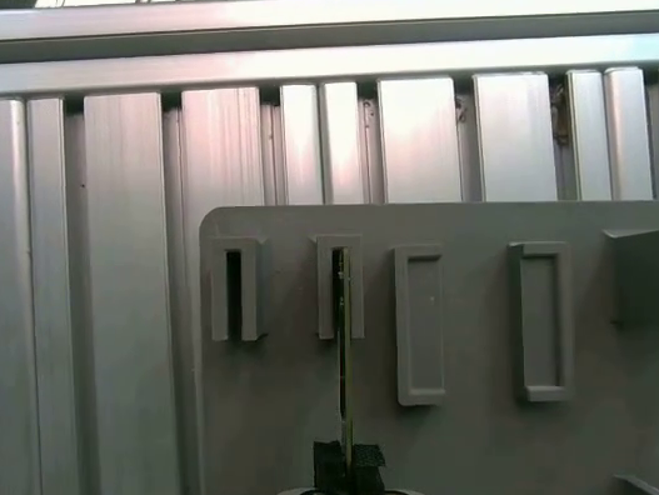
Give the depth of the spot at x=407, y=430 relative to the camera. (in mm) Close to 186 millimetres.
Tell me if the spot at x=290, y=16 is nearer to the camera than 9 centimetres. No
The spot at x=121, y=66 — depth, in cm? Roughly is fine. The depth is 20 centimetres.
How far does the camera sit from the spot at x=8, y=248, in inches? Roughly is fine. I'd say 8 inches.
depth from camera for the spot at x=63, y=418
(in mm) Approximately 188 millimetres.
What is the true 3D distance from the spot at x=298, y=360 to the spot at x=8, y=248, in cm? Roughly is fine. 12 centimetres or so.
